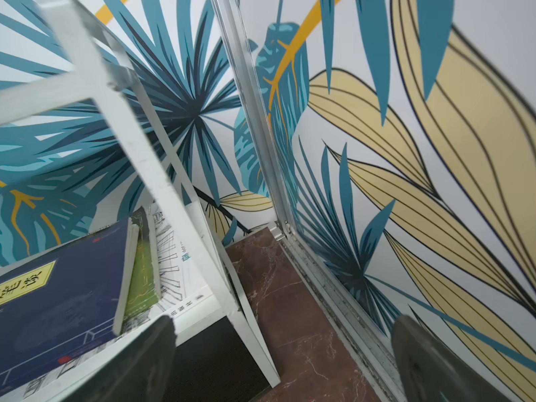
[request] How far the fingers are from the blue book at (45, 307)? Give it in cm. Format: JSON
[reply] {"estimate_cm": 22.8}
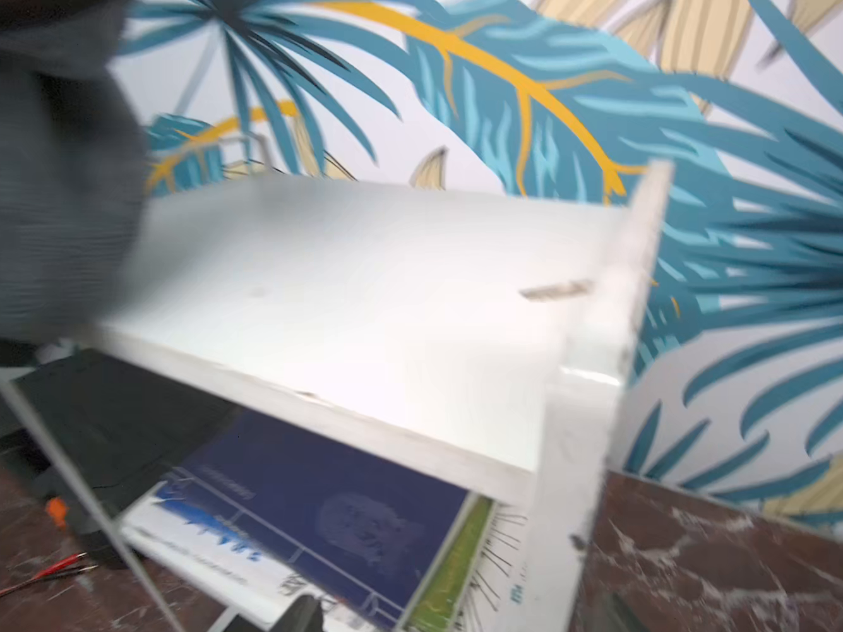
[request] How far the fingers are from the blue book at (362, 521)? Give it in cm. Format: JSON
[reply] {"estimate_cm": 16.3}
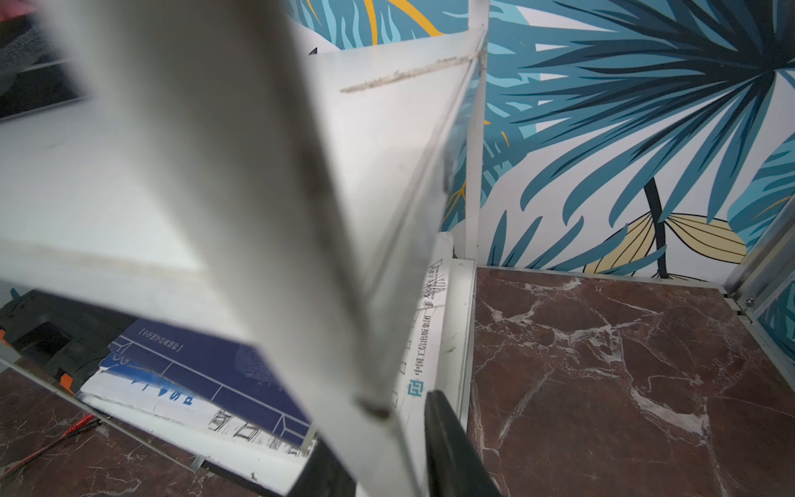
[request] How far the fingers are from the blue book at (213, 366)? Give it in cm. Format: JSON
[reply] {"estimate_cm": 15.4}
